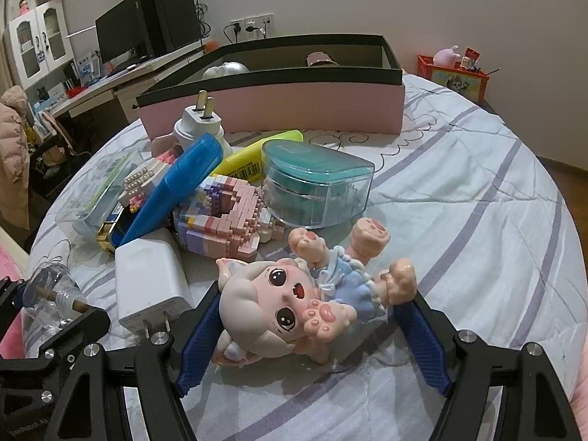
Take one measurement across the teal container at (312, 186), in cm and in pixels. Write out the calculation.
Physical size ≈ 5.9 cm
Opposite edges: (263, 176), (367, 199)
Size in the image = √((367 − 263)² + (199 − 176)²) = 107 px
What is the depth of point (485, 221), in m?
0.134
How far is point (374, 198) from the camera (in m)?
0.156
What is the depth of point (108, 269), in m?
0.134
